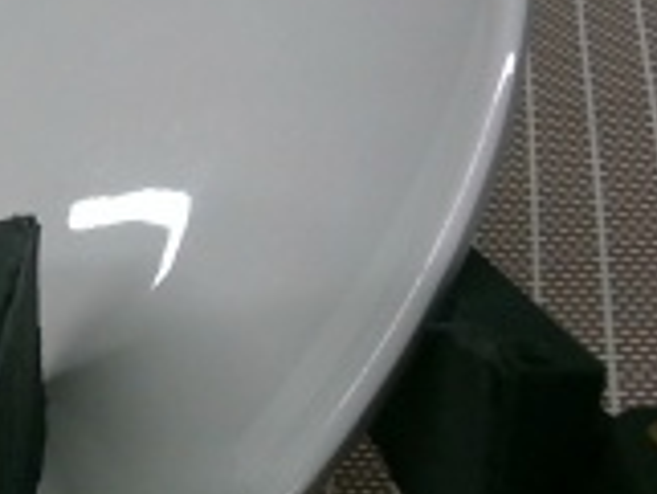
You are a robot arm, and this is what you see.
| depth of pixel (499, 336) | 76 mm. |
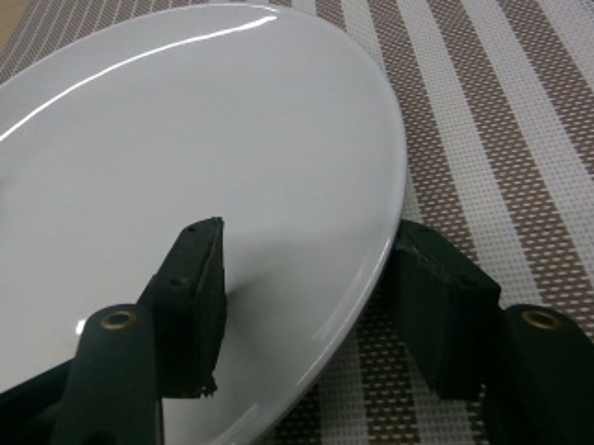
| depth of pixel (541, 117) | 131 mm. |
